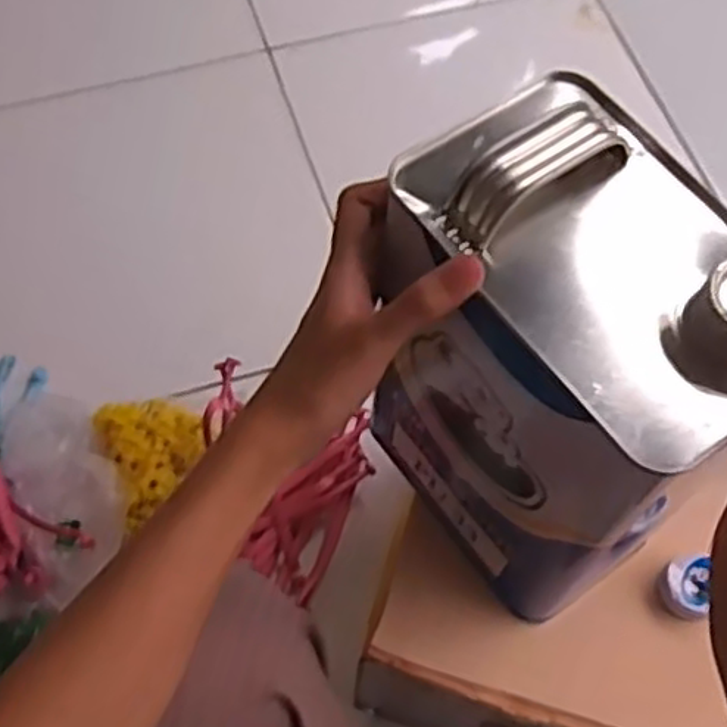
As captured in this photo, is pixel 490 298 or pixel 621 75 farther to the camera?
pixel 621 75

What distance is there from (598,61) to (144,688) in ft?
2.964

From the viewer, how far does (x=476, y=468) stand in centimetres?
45.0

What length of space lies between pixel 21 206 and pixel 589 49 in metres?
0.642

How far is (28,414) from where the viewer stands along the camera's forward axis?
0.797m

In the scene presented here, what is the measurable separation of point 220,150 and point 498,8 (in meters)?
0.366

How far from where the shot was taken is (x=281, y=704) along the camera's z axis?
37.1 cm

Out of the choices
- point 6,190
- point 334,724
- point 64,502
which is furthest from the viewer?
point 6,190

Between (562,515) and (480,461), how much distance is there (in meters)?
0.052

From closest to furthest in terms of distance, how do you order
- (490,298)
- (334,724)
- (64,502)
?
1. (490,298)
2. (334,724)
3. (64,502)

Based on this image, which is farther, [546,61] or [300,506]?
[546,61]

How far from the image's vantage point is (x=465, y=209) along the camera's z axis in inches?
14.30

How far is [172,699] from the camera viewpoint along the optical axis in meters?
0.357

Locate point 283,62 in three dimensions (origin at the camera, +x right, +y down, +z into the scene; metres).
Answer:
(-0.089, -0.332, 1.033)

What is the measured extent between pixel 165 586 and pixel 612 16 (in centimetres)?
94.3

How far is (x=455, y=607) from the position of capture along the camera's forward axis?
52.8 centimetres

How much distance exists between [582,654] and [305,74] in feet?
2.385

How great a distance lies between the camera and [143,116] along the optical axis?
1017 mm

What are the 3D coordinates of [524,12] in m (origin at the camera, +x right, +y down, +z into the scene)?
(0.185, -0.402, 1.076)

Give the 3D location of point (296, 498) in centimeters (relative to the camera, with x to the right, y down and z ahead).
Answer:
(-5.7, 11.5, 76.9)

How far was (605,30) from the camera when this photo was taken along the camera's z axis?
106.1cm

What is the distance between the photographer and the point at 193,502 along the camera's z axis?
0.354 metres

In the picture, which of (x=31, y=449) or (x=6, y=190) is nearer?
(x=31, y=449)
